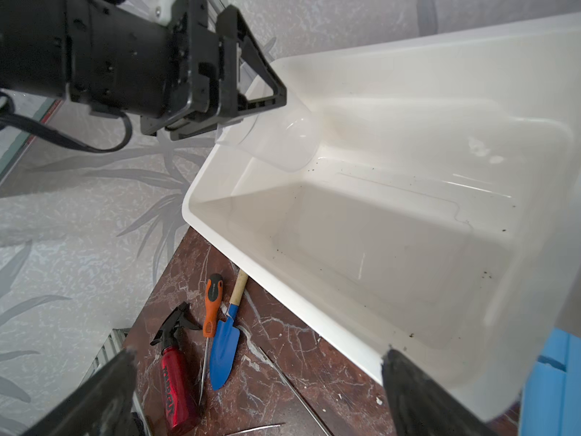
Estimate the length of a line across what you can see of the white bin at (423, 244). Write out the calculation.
Real size ≈ 23.2 cm
Opposite edges: (326, 339), (507, 24)
Size in the image = √((507 − 326)² + (339 − 24)²) = 363 px
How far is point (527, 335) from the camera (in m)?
0.111
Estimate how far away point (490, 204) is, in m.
0.271
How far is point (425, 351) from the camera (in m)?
0.257
